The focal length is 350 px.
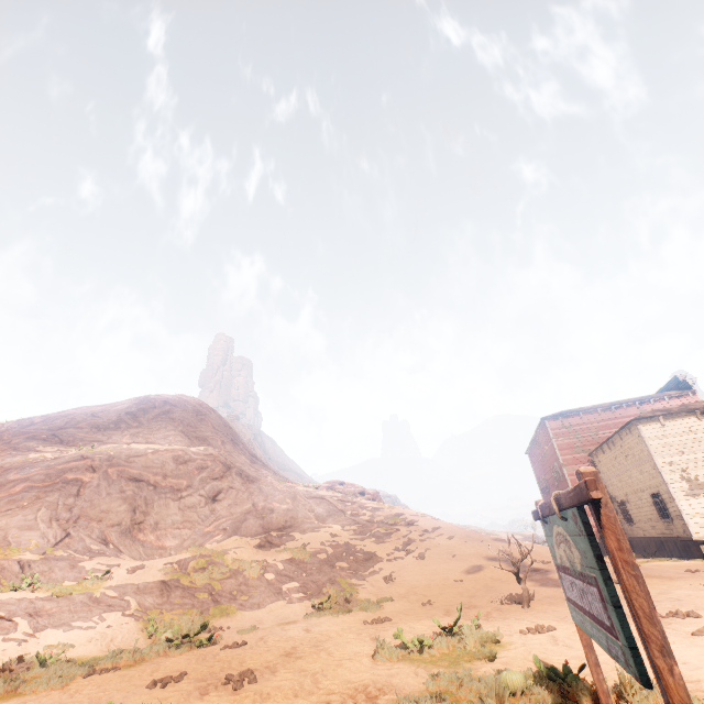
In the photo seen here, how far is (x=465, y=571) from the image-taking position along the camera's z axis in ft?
53.2

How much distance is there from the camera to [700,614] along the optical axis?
304 inches

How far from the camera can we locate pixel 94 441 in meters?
32.0

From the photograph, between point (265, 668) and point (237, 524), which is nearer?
point (265, 668)

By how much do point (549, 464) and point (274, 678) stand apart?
35923 mm

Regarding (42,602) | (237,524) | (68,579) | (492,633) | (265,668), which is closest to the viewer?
(265,668)

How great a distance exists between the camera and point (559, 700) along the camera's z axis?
4203 mm

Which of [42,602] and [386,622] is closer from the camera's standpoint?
[386,622]

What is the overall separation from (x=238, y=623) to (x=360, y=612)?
4.31m

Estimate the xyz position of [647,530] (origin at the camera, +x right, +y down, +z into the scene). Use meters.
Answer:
(18.84, 11.40, 22.45)

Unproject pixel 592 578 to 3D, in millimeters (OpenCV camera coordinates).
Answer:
(2019, 1899, 2957)

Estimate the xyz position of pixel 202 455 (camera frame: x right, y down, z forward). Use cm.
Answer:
(-1147, 800, 2708)

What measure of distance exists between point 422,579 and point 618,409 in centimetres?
2582

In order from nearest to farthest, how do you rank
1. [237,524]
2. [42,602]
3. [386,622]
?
[386,622], [42,602], [237,524]

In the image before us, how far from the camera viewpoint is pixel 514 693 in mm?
4754

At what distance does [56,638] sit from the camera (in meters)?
10.6

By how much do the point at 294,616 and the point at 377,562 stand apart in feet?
21.5

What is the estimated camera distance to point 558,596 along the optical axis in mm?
11453

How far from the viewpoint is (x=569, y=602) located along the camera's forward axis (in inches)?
167

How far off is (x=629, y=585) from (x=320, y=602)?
14075 mm

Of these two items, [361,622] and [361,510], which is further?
[361,510]

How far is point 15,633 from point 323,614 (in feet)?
30.7

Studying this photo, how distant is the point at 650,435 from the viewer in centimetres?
2003
